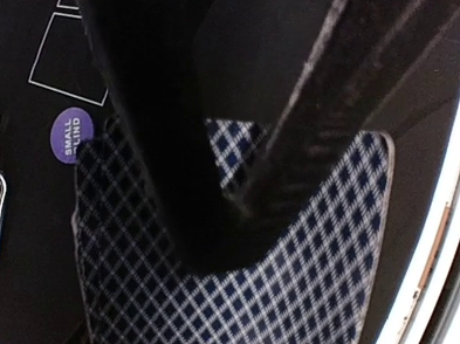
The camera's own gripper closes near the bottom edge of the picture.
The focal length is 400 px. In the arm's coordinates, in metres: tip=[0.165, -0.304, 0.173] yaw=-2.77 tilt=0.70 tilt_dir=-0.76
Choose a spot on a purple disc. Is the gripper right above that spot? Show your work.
Purple disc: at (74, 125)
Where the gripper would land: (198, 340)
Error right in the image ≈ -0.169 m
Error up in the image ≈ 0.102 m
Image right, in the arm's axes = (cos(yaw), sin(yaw)) = (cos(-2.77), sin(-2.77)) = (-0.932, -0.363)
Image up, in the arm's axes = (-sin(yaw), cos(yaw)) = (0.363, -0.932)
Move = error right * image right + error up * image up = -0.169 * (-0.932, -0.363) + 0.102 * (0.363, -0.932) = (0.195, -0.034) m
Goal = tip + move = (0.165, -0.304) + (0.195, -0.034) = (0.360, -0.338) m
Length of the move = sqrt(0.195^2 + (-0.034)^2) = 0.198 m
Lined up (within 0.02 m)? 0.198 >= 0.02, so no
